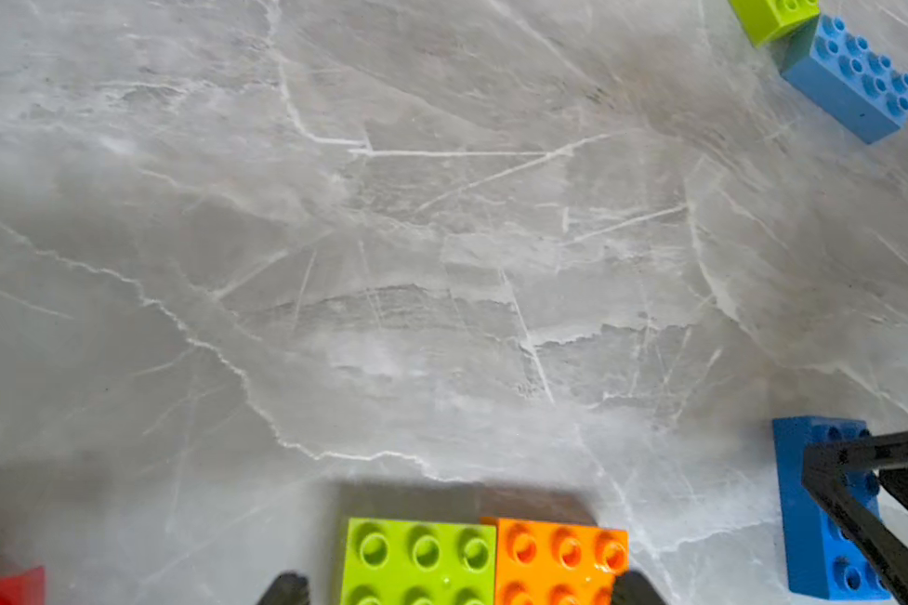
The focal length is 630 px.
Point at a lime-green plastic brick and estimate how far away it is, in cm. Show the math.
Location: (415, 595)
Opposite edges: (342, 581), (493, 587)
Span in the image = √((493 - 342)² + (587 - 581)²) = 151 px
Physical span ≈ 4.7 cm
Depth = focal length · physical span / span in the image = 630 · 4.7 / 151 = 19.6 cm
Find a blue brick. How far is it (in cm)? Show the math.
Location: (848, 80)
Opposite edges: (794, 34), (904, 121)
Span in the image = √((904 - 794)² + (121 - 34)²) = 140 px
Physical span ≈ 7.0 cm
Depth = focal length · physical span / span in the image = 630 · 7.0 / 140 = 31.5 cm
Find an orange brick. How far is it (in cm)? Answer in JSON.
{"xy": [558, 572], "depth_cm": 20.2}
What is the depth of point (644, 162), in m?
0.286
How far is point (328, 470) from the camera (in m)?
0.207
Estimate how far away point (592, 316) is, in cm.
25.5
